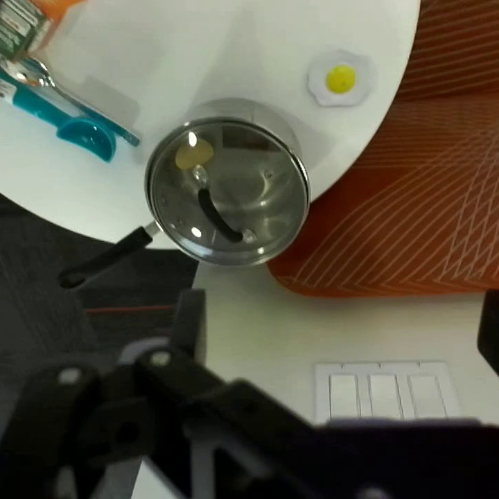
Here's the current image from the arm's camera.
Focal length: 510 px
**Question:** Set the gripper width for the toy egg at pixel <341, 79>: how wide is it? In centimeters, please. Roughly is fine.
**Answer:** 6 cm.

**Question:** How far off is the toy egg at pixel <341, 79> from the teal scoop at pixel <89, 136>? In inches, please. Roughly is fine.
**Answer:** 11 in.

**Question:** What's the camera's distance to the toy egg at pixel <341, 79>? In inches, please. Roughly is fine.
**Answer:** 19 in.

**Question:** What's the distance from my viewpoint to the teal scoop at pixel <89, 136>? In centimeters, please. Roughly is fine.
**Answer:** 54 cm.

